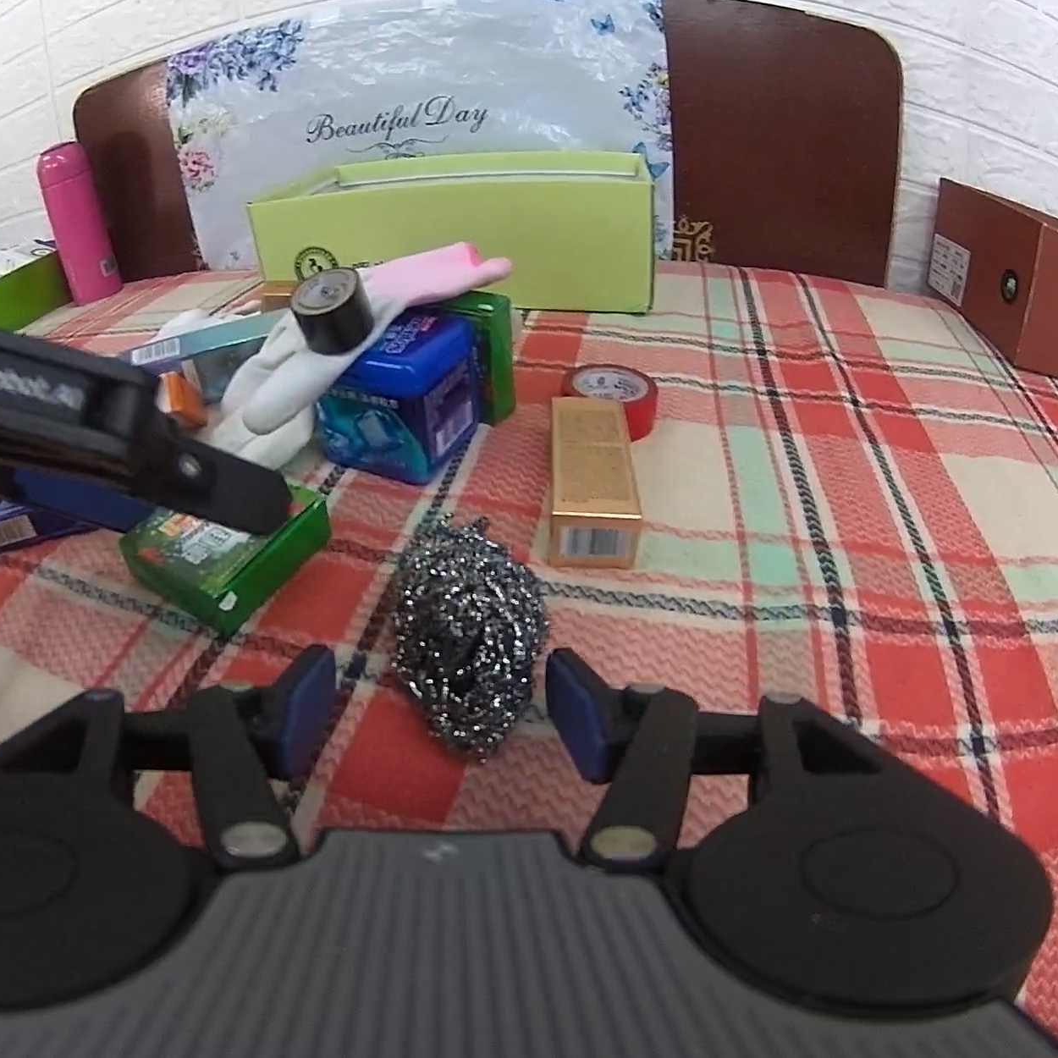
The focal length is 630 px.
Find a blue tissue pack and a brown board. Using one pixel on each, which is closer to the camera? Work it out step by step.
Blue tissue pack: pixel (395, 417), depth ≈ 24.7 cm
Brown board: pixel (785, 104), depth ≈ 37.8 cm
Depths: 24.7 < 37.8
Closer to the camera: blue tissue pack
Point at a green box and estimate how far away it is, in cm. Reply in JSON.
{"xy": [212, 570], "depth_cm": 20.0}
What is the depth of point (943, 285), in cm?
39.2
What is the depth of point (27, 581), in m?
0.235
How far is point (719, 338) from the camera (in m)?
0.358
